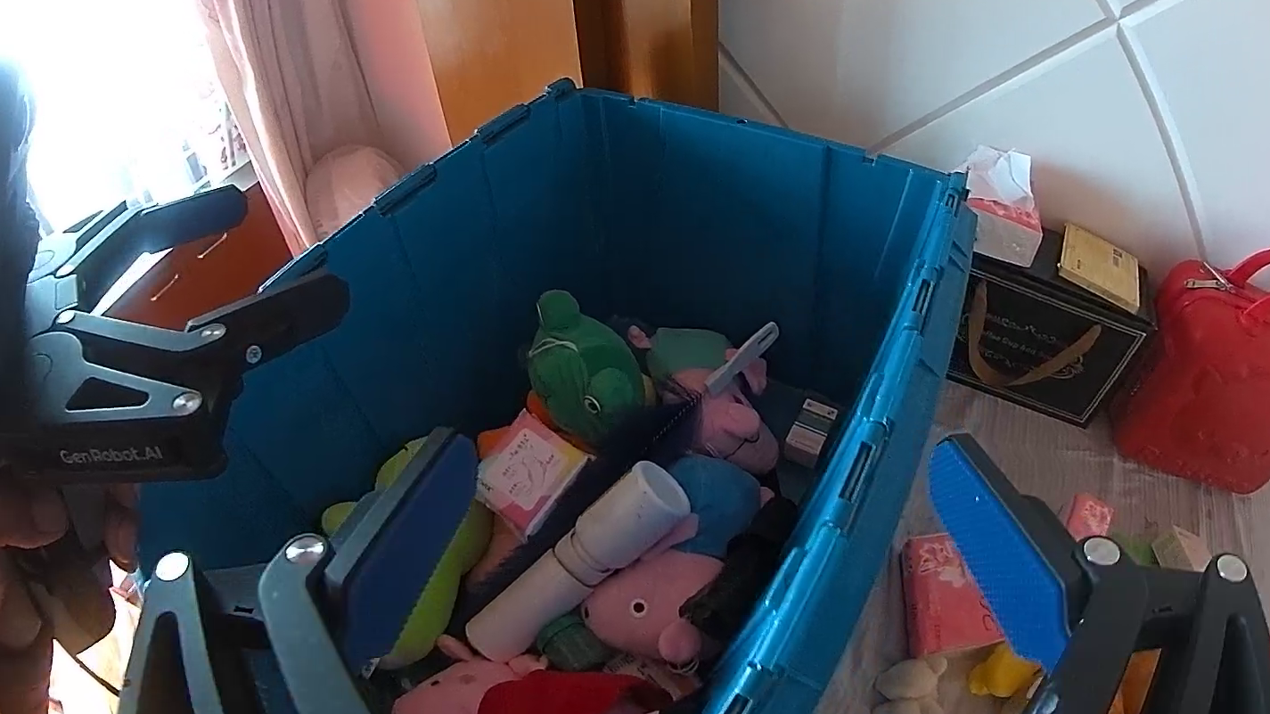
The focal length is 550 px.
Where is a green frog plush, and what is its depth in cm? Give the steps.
Location: (584, 370)
Endpoints: (535, 395), (616, 333)
Apparent size = sqrt((616 - 535)^2 + (395 - 333)^2) = 102 px
Actual size ≈ 8.9 cm
Distance from the camera = focal length * actual size / apparent size = 550 * 8.9 / 102 = 48.0 cm
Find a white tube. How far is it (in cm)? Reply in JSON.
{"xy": [584, 553], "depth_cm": 35.5}
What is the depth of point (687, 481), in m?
0.41
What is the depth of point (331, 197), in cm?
100.2
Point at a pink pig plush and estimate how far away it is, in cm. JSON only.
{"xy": [651, 606], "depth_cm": 33.7}
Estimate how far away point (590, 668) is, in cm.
30.9
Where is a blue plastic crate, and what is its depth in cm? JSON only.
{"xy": [878, 459], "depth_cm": 21.8}
